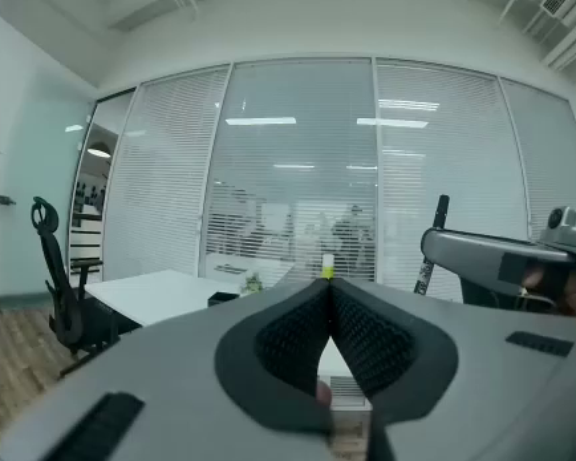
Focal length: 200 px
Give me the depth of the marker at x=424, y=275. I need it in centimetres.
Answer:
It's about 14.3 centimetres away.
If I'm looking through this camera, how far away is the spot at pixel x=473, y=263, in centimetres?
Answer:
I'd say 9.5 centimetres.
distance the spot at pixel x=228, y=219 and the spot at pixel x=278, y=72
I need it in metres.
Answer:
My estimate is 1.095 metres.
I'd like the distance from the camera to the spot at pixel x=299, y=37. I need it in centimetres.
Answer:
Roughly 109.9 centimetres from the viewpoint.
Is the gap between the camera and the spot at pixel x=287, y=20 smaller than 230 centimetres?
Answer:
Yes.
